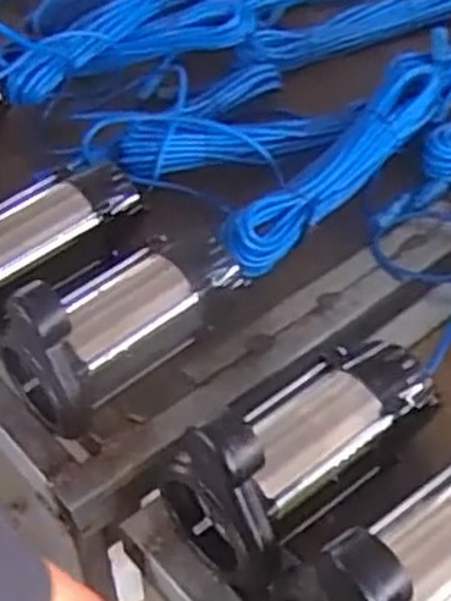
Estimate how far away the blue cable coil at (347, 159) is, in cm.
95.3
